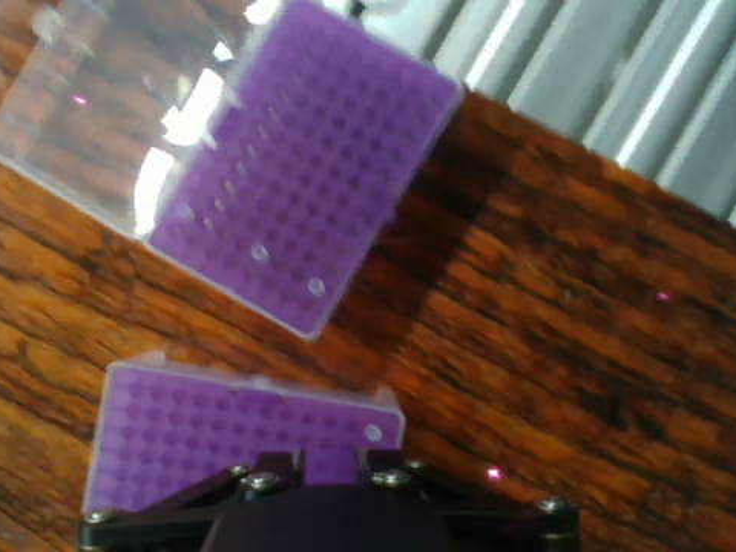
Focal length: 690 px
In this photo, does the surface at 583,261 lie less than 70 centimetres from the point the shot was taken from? Yes
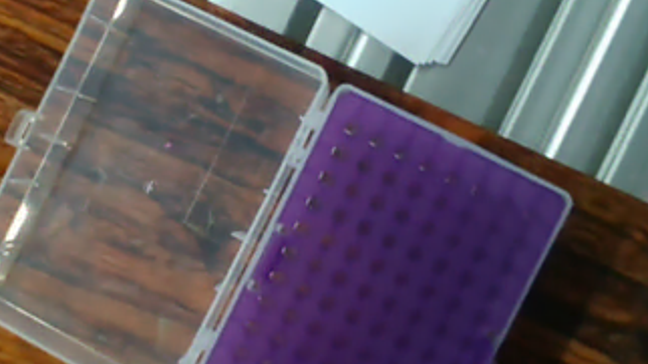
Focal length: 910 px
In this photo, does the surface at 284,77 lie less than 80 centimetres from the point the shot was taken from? Yes
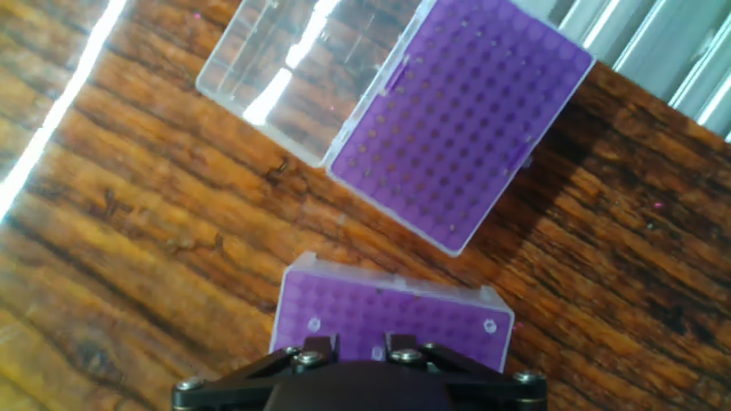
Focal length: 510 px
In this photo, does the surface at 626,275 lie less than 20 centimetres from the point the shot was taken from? No
